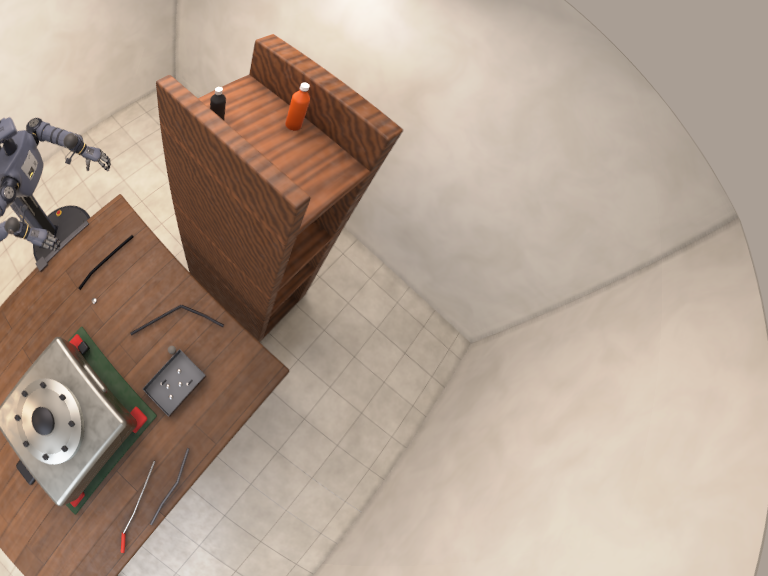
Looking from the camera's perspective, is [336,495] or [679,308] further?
[336,495]

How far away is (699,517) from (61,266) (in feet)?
8.900

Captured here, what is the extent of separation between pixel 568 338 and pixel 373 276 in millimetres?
1623

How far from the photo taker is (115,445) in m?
1.054

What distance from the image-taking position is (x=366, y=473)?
7.571 feet

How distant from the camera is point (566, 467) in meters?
1.151

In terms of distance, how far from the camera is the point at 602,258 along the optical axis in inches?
68.32

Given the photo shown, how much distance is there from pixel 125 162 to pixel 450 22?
9.022ft

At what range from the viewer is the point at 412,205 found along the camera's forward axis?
234.9 cm

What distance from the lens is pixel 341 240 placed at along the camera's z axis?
2.916 m

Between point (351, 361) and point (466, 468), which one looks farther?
point (351, 361)

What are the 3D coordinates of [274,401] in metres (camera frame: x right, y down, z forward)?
(-0.748, 0.775, 2.258)

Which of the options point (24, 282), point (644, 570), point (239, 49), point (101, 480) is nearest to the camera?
point (644, 570)

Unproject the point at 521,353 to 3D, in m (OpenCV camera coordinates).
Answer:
(0.899, 0.428, 2.171)

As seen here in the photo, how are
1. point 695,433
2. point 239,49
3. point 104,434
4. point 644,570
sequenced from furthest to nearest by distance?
point 239,49 → point 104,434 → point 695,433 → point 644,570

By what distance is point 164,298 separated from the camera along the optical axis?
1.480 meters

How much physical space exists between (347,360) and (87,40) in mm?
3361

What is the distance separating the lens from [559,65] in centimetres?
120.6

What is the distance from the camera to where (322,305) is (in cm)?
264.9

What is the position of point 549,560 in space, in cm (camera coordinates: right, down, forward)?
(55.9, 92.0, 85.4)

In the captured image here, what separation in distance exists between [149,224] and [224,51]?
1.516 meters

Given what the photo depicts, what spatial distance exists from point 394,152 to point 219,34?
1804mm

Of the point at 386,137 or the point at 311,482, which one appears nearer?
the point at 386,137
